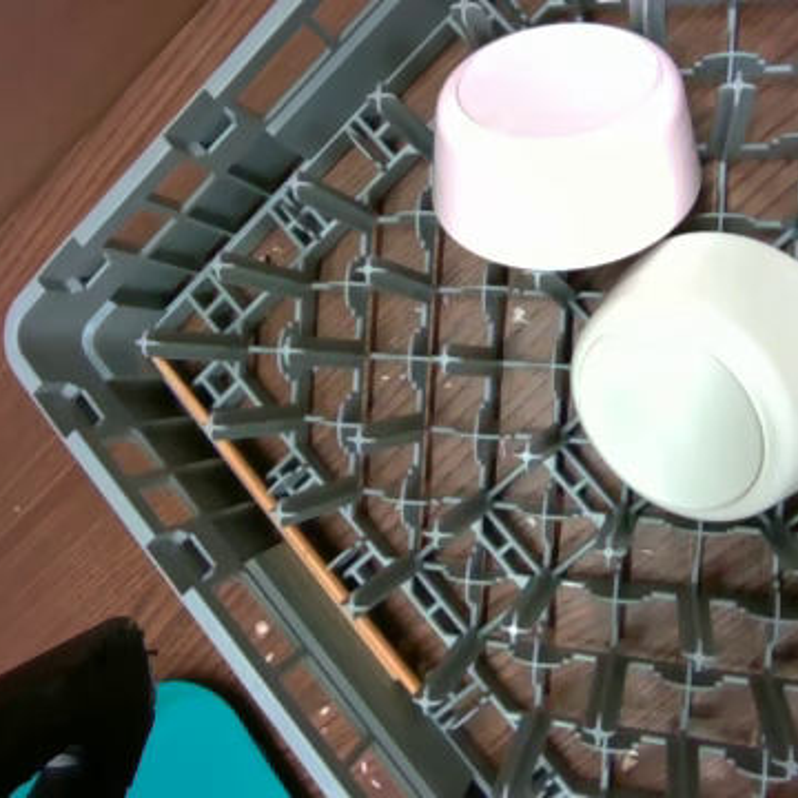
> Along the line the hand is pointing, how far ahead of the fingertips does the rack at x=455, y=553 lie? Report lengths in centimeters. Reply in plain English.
25.1 cm along the approach axis.
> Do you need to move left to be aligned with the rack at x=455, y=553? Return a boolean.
True
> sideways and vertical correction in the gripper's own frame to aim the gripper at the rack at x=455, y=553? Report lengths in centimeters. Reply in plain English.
It's 2.1 cm to the left and 17.1 cm down.
